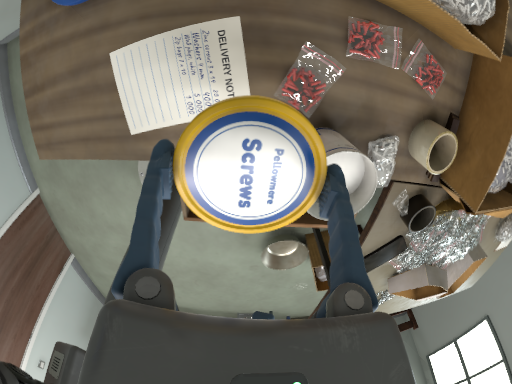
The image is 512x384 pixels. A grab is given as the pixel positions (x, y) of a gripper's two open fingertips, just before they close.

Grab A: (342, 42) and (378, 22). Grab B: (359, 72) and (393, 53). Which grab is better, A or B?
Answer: A

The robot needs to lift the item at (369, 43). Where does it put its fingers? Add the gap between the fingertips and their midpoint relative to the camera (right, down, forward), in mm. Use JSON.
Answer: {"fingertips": [[351, 60], [378, 21]], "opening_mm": 86, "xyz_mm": [163, -226, 245]}

